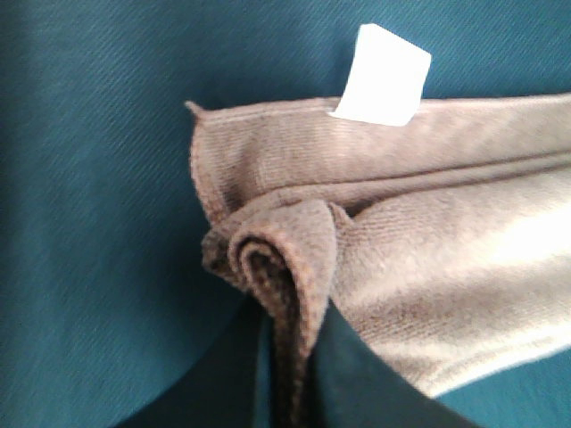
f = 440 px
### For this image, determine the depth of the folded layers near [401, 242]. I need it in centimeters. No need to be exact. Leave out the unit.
15

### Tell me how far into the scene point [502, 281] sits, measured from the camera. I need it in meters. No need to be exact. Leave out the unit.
0.17

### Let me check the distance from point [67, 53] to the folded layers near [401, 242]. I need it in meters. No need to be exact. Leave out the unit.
0.14

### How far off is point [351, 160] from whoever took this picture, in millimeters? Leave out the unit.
154

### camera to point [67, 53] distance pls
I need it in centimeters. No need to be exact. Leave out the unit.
16

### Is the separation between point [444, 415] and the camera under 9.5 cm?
yes

